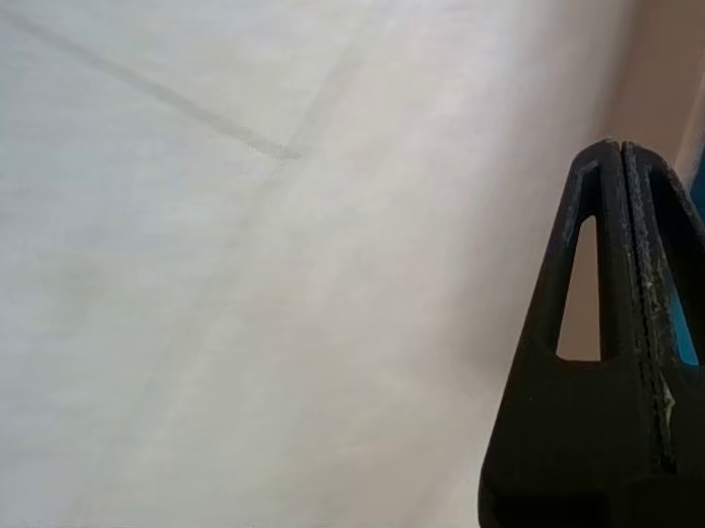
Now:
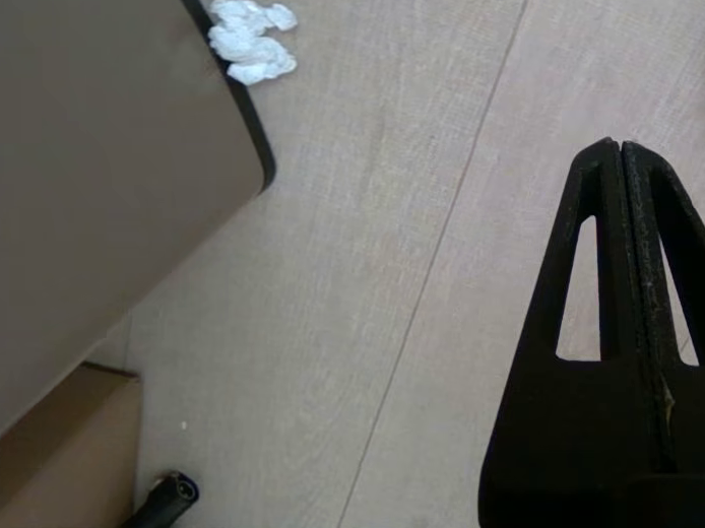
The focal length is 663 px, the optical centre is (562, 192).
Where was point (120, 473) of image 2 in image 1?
out of view
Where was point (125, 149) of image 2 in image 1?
out of view
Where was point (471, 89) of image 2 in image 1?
[204, 260]
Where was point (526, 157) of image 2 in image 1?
[259, 335]
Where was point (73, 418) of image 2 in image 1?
out of view
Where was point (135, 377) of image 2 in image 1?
out of view
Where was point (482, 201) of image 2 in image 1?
[200, 378]
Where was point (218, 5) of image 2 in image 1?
out of view
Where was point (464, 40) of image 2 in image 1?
[202, 208]
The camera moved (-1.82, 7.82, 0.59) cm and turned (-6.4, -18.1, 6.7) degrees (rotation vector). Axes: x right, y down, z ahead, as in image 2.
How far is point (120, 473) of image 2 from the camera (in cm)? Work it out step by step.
Same point in image 1: out of view, so can't triangulate
Depth ≈ 53.9 cm
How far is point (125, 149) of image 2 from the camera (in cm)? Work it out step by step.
Same point in image 1: out of view, so can't triangulate
Depth ≈ 32.3 cm
